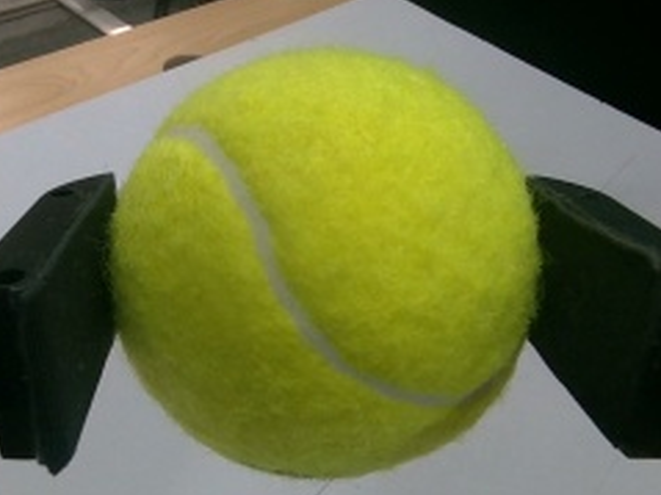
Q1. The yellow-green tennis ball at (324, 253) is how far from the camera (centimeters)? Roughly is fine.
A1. The distance from the camera to the yellow-green tennis ball at (324, 253) is 8 cm.

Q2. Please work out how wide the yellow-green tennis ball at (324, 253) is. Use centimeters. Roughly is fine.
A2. The real-world width of the yellow-green tennis ball at (324, 253) is close to 7 cm.

